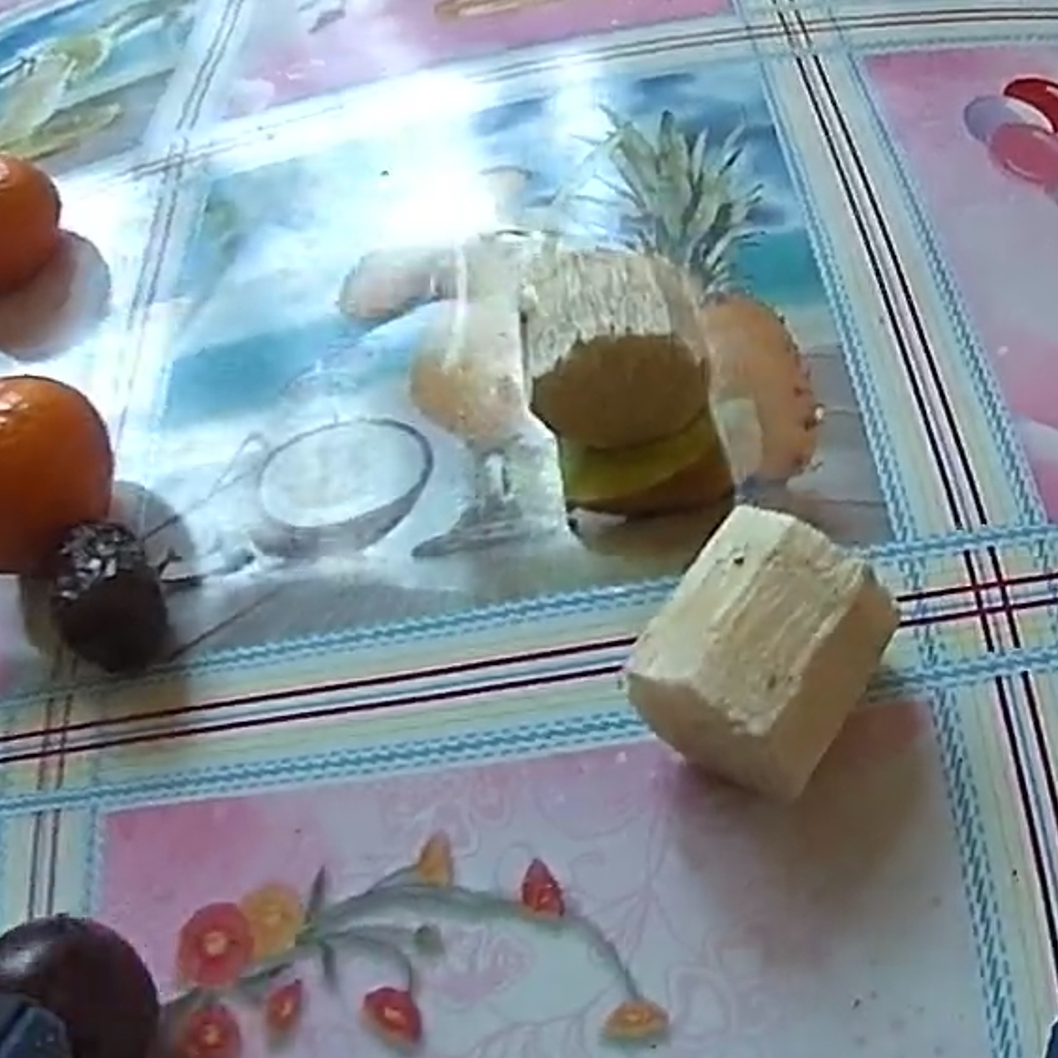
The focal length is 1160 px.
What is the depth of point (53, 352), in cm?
21.8
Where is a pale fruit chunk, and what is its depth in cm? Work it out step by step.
Location: (769, 636)
Edge pixels: (691, 760), (829, 540)
Size in the image = sqrt((829 - 691)**2 + (760 - 540)**2) = 260 px
Physical size ~ 3.0 cm
Distance from the camera = focal length * physical size / size in the image = 1160 * 3.0 / 260 = 13.4 cm
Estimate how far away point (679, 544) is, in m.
0.164
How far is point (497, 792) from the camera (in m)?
0.153
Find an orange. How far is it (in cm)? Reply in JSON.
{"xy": [6, 465], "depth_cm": 16.6}
